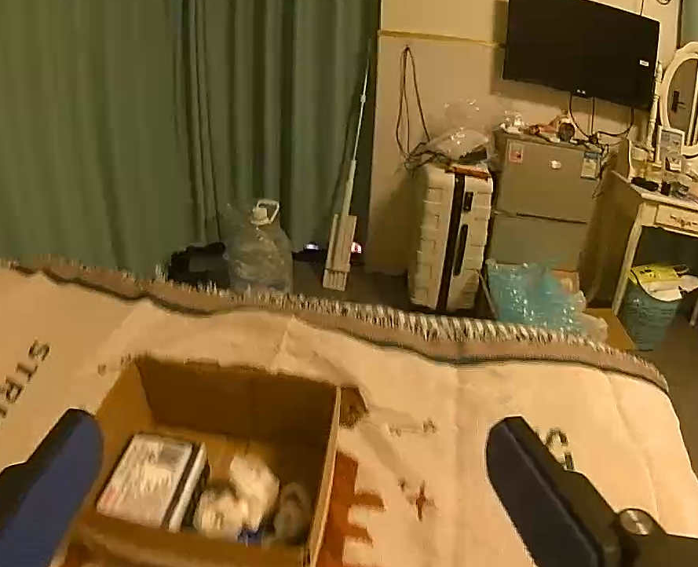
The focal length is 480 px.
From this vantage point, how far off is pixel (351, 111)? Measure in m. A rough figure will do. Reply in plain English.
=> Approximately 2.1 m.
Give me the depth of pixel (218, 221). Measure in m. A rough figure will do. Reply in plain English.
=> 2.3 m, roughly.
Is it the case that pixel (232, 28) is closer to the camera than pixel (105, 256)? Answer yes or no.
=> No
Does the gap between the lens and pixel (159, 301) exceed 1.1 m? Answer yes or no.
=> No
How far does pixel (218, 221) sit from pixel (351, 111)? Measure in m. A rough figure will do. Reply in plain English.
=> 0.8 m or so.
